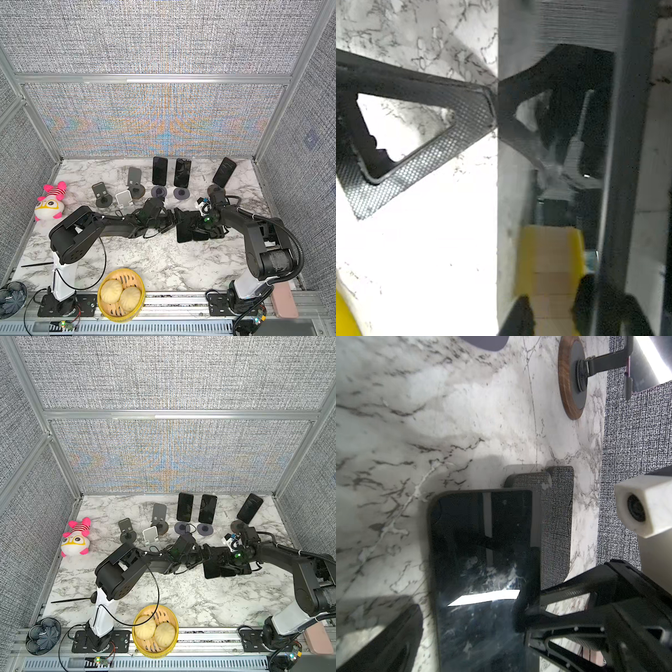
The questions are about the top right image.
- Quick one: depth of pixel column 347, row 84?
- 14.9 centimeters.
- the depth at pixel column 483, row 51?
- Close to 13.9 centimeters.
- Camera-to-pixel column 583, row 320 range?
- Somewhere near 8.6 centimeters.
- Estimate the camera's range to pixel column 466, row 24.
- Depth: 14.2 centimeters.
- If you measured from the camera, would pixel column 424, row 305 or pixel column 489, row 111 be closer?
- Pixel column 489, row 111 is nearer the lens.
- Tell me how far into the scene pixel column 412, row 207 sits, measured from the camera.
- Maybe 21.9 centimeters.
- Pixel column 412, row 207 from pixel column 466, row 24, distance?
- My estimate is 10.7 centimeters.
